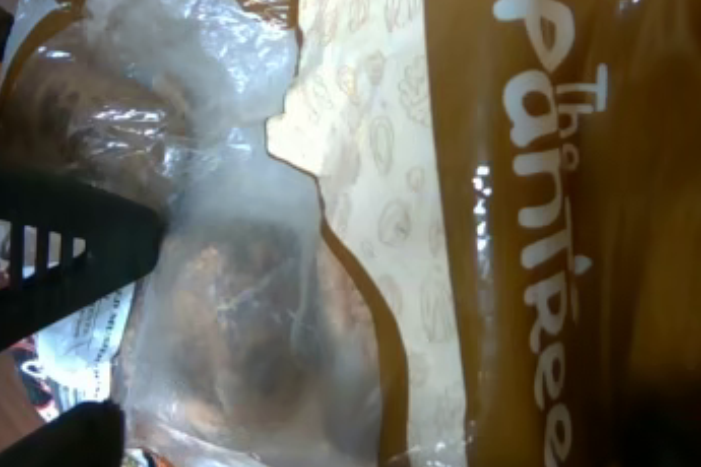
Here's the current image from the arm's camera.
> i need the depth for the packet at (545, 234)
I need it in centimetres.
7.8 cm
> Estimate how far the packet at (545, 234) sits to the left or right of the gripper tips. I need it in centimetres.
right: 2.1 cm
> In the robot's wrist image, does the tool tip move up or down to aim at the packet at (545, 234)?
up
